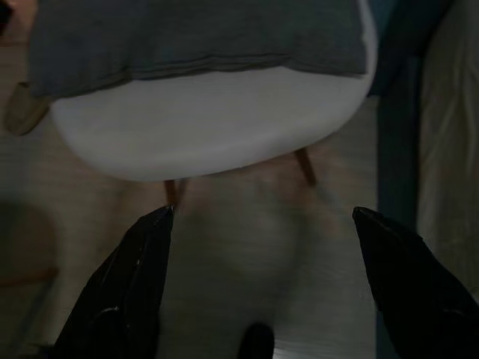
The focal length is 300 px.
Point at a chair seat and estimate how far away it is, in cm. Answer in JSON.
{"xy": [188, 126], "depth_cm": 38.7}
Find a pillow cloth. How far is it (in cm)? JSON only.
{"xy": [90, 45], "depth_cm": 33.9}
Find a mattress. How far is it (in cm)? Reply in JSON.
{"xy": [447, 220], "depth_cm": 40.5}
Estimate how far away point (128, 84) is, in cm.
40.6
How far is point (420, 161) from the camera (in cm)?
50.0
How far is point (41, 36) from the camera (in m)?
0.344
